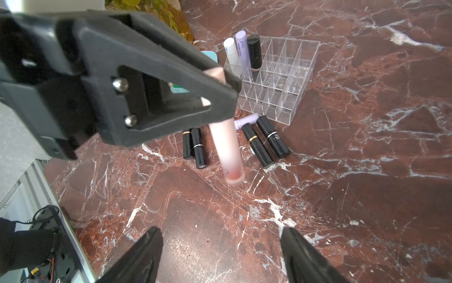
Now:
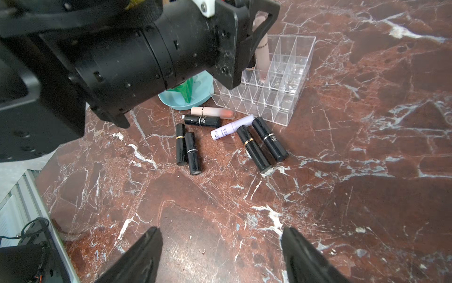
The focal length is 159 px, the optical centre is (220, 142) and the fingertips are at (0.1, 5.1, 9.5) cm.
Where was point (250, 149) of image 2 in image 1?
[254, 146]
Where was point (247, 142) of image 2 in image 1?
[251, 139]
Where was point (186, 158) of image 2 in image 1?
[192, 152]
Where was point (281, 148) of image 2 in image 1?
[283, 146]
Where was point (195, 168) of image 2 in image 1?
[201, 162]
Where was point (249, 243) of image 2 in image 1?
[251, 232]
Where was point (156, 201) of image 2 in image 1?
[163, 192]
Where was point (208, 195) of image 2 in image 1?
[213, 187]
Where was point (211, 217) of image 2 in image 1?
[216, 208]
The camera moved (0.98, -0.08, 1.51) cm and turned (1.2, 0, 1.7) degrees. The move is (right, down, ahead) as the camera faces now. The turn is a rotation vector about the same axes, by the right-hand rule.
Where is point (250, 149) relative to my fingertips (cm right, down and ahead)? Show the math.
In image 1: (254, 146)
Lens distortion: small
Corrected for the turn = (254, 146) rotated by (-1.2, 0, -1.7) degrees = (254, 148)
Parallax in x = 254 - 250 = 4 px, too small to triangulate
Estimated depth: about 25.0 cm
Right of the camera = (x - centre x) * depth / focal length = (250 - 220) * 25.0 / 159 = 4.7 cm
Down from the camera = (y - centre y) * depth / focal length = (149 - 142) * 25.0 / 159 = 1.1 cm
From the fingertips = (right, down, depth) - fingertips = (4.7, 1.1, 25.0) - (0.1, 5.1, 9.5) = (4.6, -4.0, 15.5) cm
Between the fingers? no
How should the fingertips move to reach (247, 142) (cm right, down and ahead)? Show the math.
In image 1: (251, 139)
Lens distortion: small
Corrected for the turn = (251, 139) rotated by (-1.2, 0, -1.7) degrees = (251, 141)
Parallax in x = 251 - 247 = 4 px, too small to triangulate
Estimated depth: about 25.4 cm
Right of the camera = (x - centre x) * depth / focal length = (247 - 220) * 25.4 / 159 = 4.3 cm
Down from the camera = (y - centre y) * depth / focal length = (142 - 142) * 25.4 / 159 = 0.0 cm
From the fingertips = (right, down, depth) - fingertips = (4.3, 0.0, 25.4) - (0.1, 5.1, 9.5) = (4.2, -5.1, 15.9) cm
Between the fingers? no
